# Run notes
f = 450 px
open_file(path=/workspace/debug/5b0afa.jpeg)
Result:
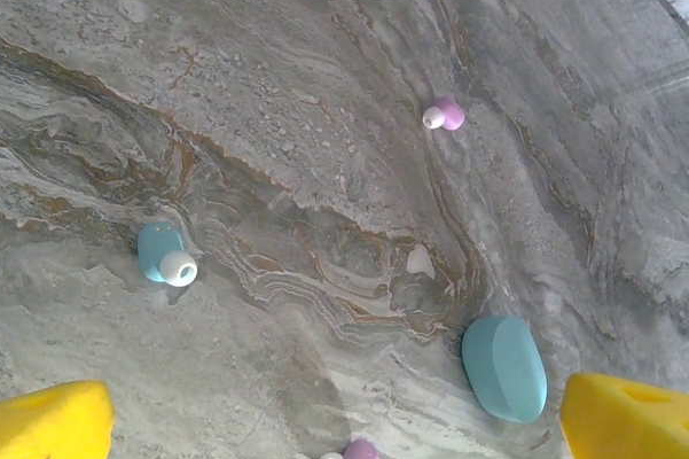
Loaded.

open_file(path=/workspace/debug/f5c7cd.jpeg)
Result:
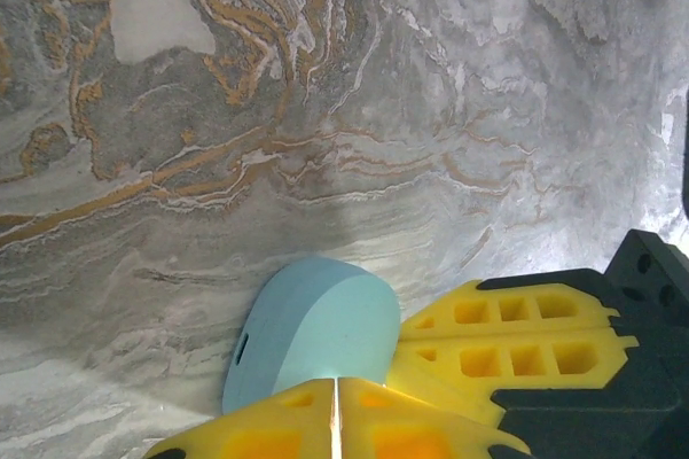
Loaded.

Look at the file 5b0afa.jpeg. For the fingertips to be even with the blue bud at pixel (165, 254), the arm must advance 2.6 inches.
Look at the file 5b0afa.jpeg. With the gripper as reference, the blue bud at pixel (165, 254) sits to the left.
